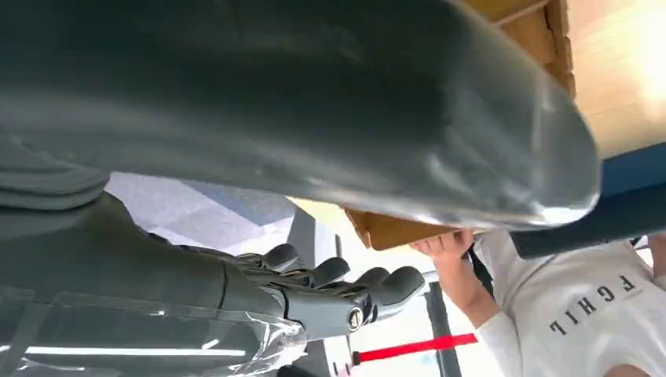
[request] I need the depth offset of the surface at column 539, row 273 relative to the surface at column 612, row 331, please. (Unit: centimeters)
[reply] The gap is 15.3 centimeters.
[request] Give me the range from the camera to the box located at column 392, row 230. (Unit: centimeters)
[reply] About 35.4 centimeters.
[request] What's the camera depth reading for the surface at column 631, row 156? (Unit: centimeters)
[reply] Close to 49.4 centimeters.
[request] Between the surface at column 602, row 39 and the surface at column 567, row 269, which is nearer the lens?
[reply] The surface at column 602, row 39 is closer.
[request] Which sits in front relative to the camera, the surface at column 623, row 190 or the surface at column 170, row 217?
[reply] The surface at column 623, row 190 is nearer the lens.
